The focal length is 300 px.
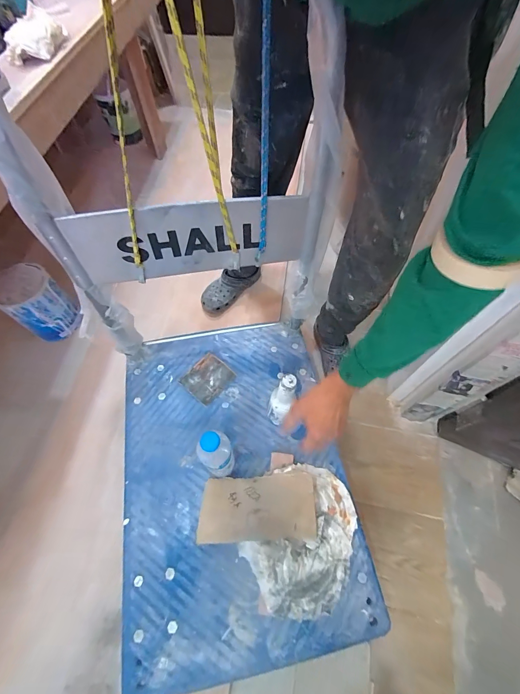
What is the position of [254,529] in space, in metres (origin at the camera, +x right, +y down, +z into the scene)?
(-0.011, 0.343, 0.570)

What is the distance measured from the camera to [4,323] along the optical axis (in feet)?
3.812

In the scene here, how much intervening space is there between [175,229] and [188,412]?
16.89 inches

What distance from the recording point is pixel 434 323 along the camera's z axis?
0.366 metres

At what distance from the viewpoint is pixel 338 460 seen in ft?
2.298

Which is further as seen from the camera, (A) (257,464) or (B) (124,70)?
(B) (124,70)

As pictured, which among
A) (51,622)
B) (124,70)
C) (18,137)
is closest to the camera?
(18,137)

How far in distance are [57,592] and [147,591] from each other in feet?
1.000

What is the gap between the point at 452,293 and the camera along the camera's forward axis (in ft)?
1.137

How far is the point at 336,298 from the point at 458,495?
0.628 m

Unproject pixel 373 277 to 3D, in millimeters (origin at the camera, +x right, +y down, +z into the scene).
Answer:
(220, -135, 592)

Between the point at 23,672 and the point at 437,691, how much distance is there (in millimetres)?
863

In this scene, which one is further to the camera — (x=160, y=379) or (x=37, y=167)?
(x=160, y=379)

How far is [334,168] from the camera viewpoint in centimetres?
45.4

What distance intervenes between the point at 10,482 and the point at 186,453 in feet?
1.777

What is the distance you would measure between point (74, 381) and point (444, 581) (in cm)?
114.9

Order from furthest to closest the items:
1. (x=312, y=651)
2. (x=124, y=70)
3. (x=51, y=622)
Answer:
(x=124, y=70)
(x=51, y=622)
(x=312, y=651)

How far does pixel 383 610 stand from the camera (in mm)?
569

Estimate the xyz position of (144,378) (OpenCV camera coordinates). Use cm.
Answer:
(-29.7, 8.0, 78.0)

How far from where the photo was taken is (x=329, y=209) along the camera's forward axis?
0.523m

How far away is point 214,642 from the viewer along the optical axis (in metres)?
0.542

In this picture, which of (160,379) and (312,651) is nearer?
(312,651)

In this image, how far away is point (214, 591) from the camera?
22.68 inches
